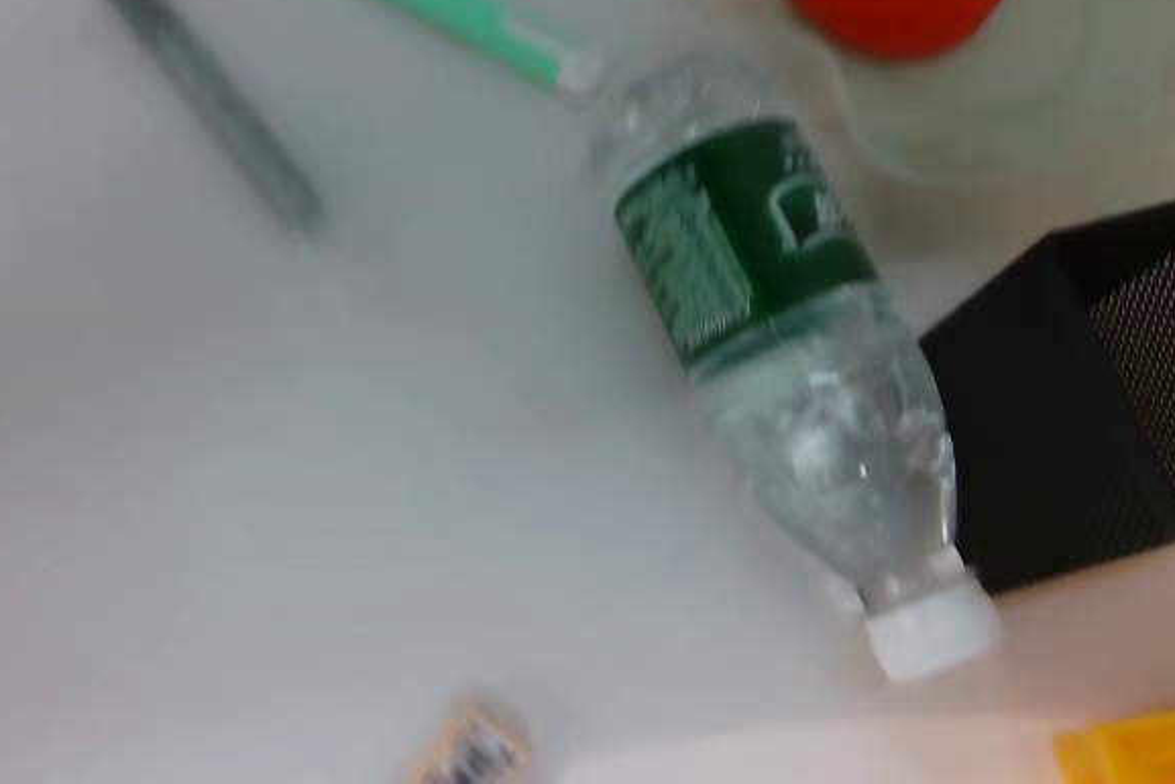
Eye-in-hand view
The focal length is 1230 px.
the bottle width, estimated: 2.1 inches
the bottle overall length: 8.2 inches
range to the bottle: 12.4 inches
